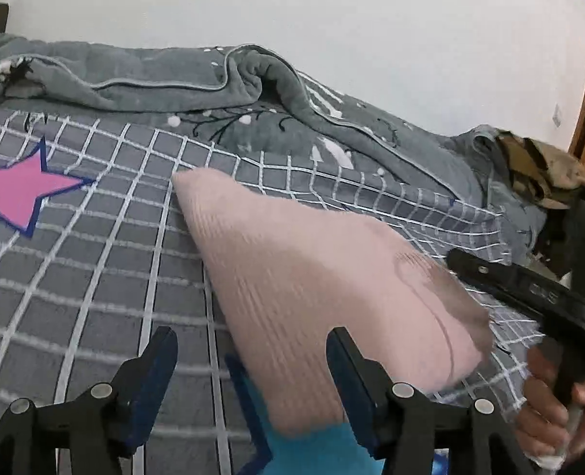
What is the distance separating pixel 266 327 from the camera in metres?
0.15

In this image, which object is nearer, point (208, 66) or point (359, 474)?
point (359, 474)

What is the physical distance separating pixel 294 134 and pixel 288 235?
0.28 metres

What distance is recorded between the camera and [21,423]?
0.132 ft

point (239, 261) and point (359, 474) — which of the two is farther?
point (239, 261)

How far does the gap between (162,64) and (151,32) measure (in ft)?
1.32

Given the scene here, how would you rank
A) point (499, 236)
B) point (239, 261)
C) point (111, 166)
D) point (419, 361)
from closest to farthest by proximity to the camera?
point (419, 361), point (239, 261), point (111, 166), point (499, 236)

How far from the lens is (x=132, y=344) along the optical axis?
0.14 m

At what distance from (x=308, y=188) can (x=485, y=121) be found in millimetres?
1019

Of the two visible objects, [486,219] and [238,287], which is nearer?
[238,287]

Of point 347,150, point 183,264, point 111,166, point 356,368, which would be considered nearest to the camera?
point 356,368

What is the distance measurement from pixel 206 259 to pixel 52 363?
12.6 centimetres

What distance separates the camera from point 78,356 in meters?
0.12

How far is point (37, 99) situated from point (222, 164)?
0.32 metres

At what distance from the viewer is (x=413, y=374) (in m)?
0.15

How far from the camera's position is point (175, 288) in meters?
0.20

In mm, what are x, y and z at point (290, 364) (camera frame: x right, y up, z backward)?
(0, -62, -136)

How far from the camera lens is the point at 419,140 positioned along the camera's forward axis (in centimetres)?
65.4

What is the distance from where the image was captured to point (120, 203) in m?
0.26

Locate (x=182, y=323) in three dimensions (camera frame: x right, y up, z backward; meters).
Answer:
(-0.070, -0.055, -0.176)

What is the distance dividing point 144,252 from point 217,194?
0.09 metres

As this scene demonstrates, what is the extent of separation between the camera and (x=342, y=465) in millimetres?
125

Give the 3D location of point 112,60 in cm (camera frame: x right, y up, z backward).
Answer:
(-29.0, 31.1, -37.0)
